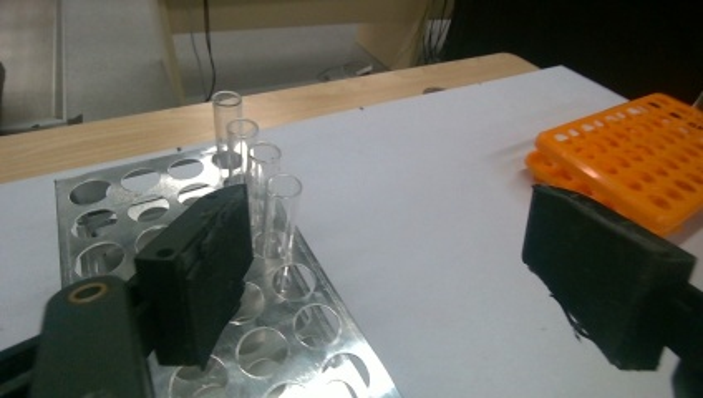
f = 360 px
Is the gap between the camera and point (140, 236) smaller than 80 mm? Answer yes or no.
no
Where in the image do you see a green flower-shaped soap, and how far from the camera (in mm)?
No green flower-shaped soap in view, so I can't say.
Point (111, 72) — depth (mm)? No need to be exact.
1705 mm
Give a pixel on the metal rack, and its distance along the optical axis in mm.
(116, 216), 174 mm
